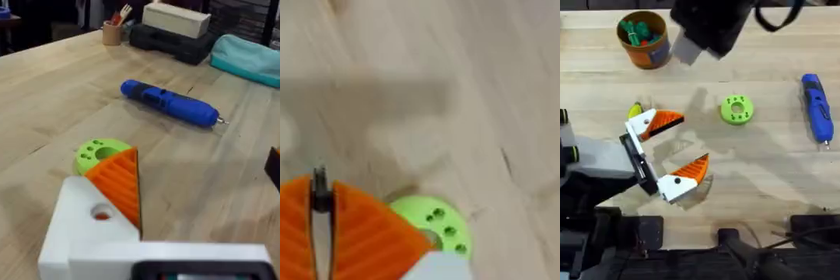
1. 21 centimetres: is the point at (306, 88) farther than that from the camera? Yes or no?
yes
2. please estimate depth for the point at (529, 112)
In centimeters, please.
Maybe 48.8 centimetres.
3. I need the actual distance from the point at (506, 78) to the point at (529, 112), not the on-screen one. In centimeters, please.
About 3.7 centimetres, straight-line.
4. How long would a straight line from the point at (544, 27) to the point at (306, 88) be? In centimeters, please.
Roughly 20.8 centimetres in a straight line.
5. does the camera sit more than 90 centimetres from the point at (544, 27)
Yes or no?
no
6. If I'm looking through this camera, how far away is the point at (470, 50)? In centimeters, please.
Close to 47.0 centimetres.
